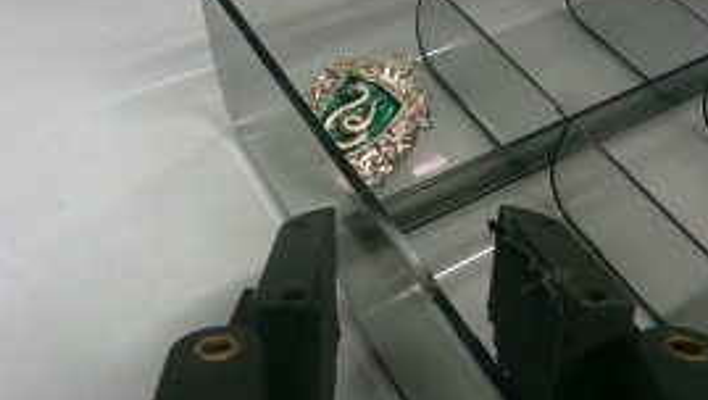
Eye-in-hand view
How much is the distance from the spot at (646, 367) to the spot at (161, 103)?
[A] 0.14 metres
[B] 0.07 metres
[A] 0.14 metres
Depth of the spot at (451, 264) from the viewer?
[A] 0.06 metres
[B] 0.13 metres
[B] 0.13 metres
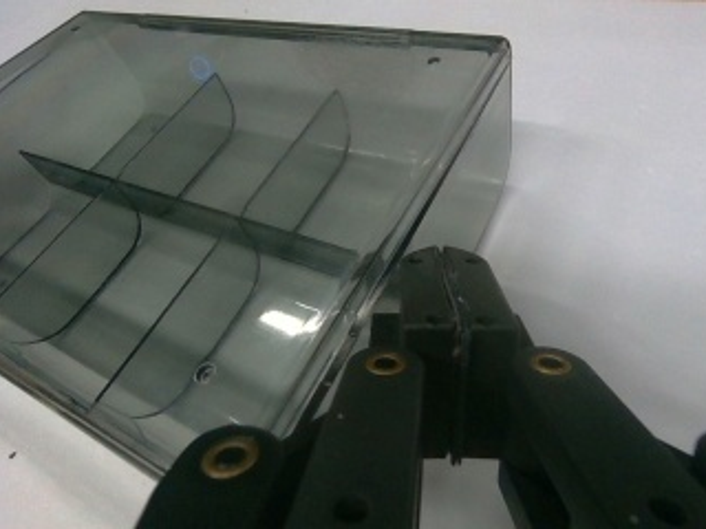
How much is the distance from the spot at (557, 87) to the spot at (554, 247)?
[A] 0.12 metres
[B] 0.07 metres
[B] 0.07 metres
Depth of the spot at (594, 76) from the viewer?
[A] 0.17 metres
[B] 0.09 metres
[A] 0.17 metres
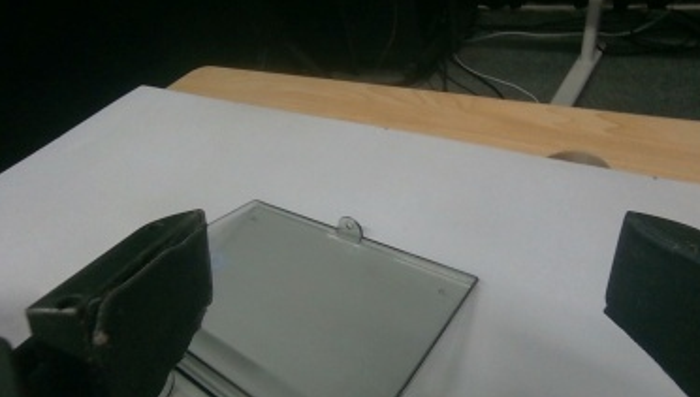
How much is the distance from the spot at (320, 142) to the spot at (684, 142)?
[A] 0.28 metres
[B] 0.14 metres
[A] 0.28 metres
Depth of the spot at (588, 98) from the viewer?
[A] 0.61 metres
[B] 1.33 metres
[B] 1.33 metres
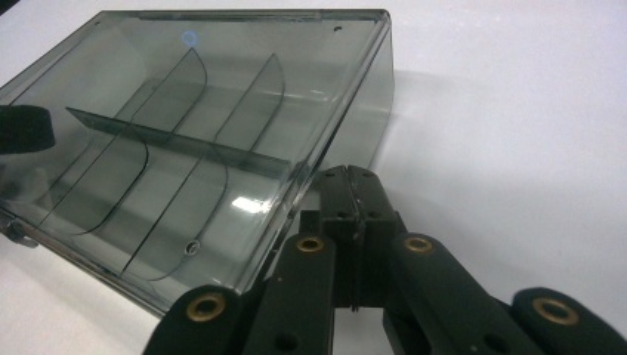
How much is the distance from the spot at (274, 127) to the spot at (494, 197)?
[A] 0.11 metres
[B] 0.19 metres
[A] 0.11 metres
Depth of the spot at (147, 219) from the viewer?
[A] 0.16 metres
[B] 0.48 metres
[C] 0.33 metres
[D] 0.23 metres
[A] 0.16 metres
